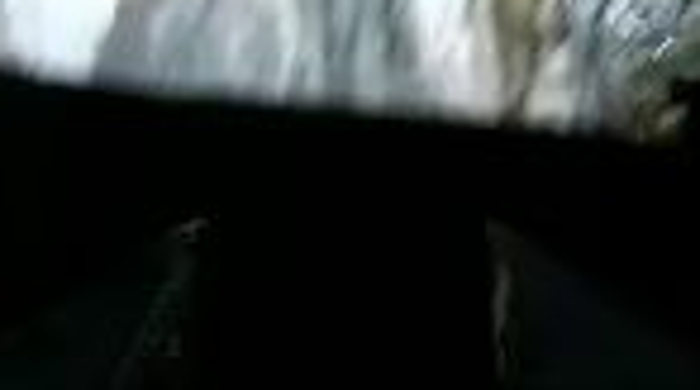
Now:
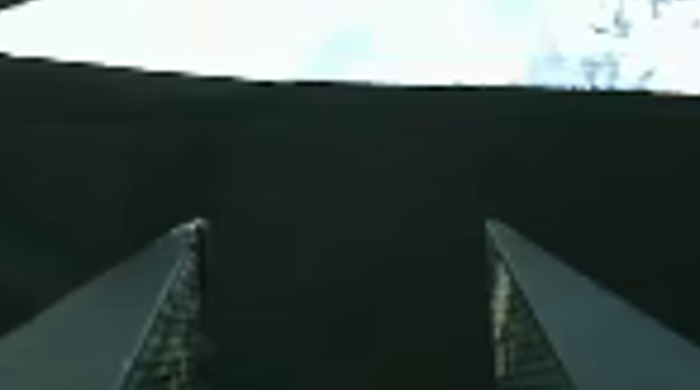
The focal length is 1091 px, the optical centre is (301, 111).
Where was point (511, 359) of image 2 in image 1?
on the gripper
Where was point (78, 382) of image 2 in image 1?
on the gripper
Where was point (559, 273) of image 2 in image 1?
on the gripper
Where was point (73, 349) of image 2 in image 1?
on the gripper
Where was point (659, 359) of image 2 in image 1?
on the gripper
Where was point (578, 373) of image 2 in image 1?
on the gripper
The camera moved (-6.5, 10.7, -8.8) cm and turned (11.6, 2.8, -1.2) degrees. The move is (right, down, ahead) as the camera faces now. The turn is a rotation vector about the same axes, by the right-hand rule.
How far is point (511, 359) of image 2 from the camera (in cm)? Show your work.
Same point in image 1: it moves with the camera, so can't triangulate
Depth by eye ≈ 15.3 cm
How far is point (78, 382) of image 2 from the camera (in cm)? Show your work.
Same point in image 1: it moves with the camera, so can't triangulate
Depth by eye ≈ 11.3 cm
